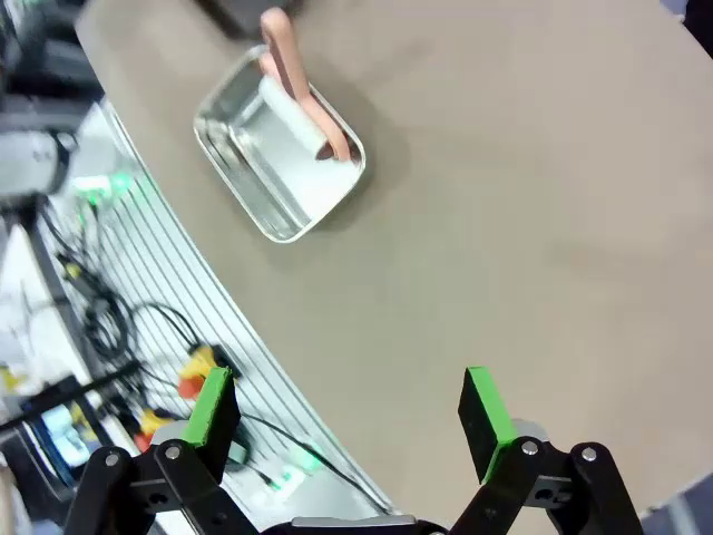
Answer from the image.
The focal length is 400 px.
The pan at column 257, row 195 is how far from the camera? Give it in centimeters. roughly 40.7 centimeters
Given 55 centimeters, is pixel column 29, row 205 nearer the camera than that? no
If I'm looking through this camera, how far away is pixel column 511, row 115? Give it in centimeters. roughly 33.7 centimeters
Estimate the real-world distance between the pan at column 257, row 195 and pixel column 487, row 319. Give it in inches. roughly 10.3 inches
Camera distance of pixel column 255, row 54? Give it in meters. roughly 0.356 meters
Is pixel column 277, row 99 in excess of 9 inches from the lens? yes
